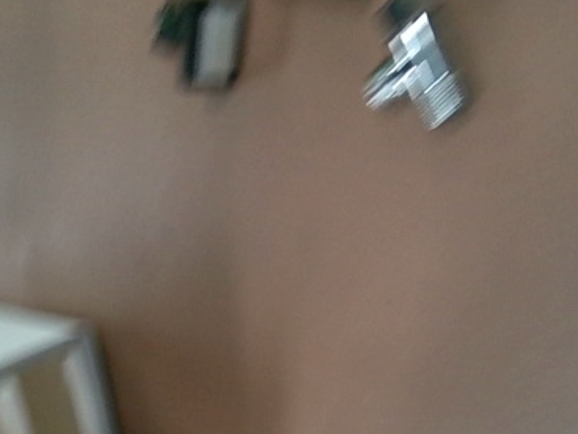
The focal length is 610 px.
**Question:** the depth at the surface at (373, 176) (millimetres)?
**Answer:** 323 millimetres

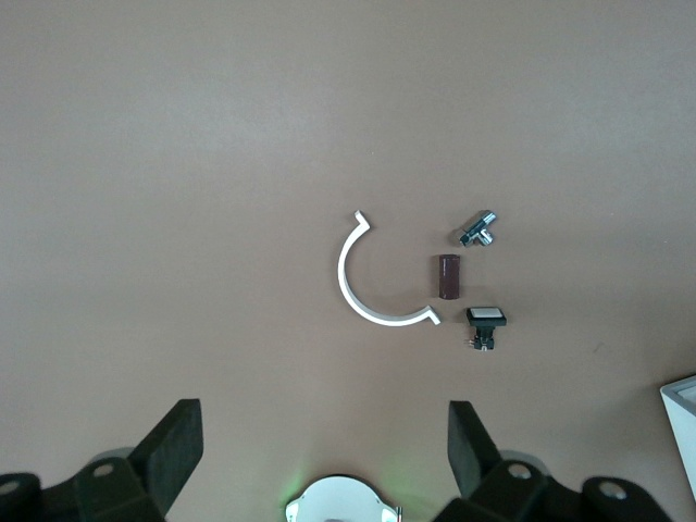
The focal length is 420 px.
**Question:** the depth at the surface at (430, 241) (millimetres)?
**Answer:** 609 millimetres

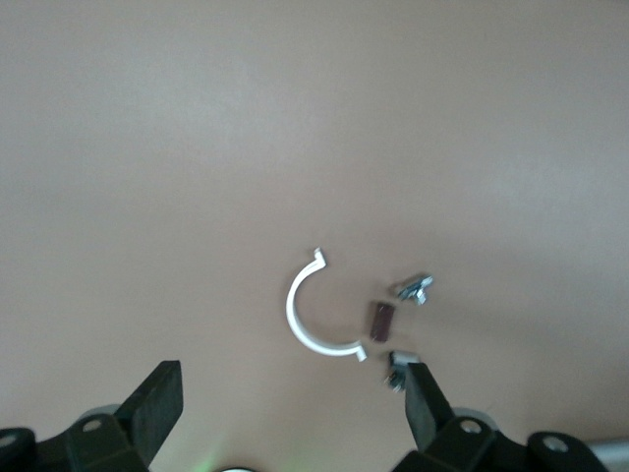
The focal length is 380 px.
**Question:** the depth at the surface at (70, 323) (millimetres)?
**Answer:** 672 millimetres

